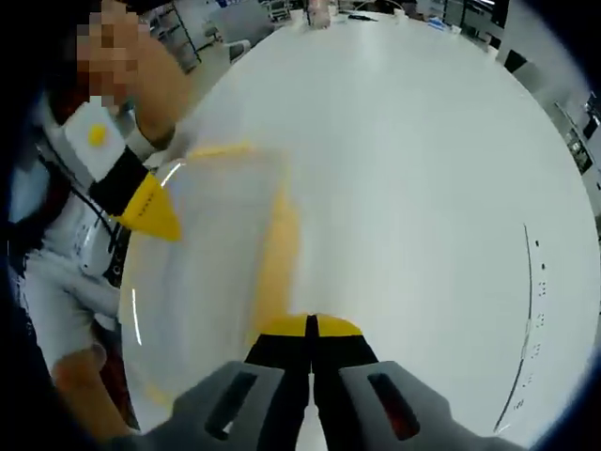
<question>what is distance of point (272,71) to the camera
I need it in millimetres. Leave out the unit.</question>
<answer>324</answer>
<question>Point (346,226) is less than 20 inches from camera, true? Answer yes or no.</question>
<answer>yes</answer>
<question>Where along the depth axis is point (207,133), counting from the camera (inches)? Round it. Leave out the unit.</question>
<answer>11</answer>
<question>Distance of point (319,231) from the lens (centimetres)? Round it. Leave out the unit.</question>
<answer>19</answer>
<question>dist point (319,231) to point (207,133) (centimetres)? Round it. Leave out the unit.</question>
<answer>26</answer>
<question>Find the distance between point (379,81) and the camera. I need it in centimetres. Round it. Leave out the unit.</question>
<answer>27</answer>
